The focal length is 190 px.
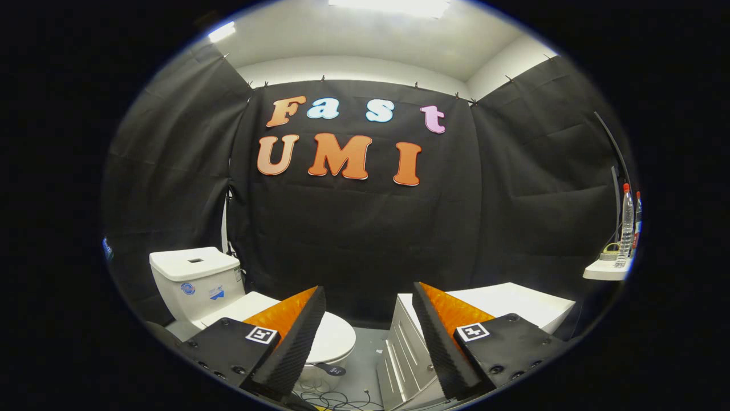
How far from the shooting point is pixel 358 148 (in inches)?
45.18

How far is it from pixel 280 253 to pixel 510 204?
160.3 centimetres

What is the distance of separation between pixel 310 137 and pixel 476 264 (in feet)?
5.230

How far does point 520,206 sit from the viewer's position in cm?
87.5

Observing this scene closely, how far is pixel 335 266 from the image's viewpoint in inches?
46.46

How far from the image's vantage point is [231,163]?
118.9 cm

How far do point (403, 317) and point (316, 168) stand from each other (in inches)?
42.24

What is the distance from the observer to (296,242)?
46.69 inches

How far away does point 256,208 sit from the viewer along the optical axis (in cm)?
118.2

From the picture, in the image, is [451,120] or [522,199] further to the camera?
[451,120]

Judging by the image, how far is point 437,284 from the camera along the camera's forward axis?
1.175 m

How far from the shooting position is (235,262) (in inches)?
24.21

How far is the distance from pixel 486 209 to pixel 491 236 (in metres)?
0.222

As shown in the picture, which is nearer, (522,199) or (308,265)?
(522,199)

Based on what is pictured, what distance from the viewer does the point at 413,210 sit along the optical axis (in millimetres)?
1157

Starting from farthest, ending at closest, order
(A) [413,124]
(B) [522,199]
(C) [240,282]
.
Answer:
(A) [413,124], (B) [522,199], (C) [240,282]

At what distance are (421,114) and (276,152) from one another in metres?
1.108

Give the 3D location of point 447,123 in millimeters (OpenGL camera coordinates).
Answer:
(575, 767, -1152)

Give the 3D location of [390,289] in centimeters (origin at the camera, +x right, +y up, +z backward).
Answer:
(14.0, -60.0, -117.9)

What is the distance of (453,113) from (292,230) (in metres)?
1.555

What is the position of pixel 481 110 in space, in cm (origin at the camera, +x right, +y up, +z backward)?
(90.1, 95.5, -109.1)

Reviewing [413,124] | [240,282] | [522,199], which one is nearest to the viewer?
[240,282]

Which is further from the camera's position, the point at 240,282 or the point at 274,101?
the point at 274,101
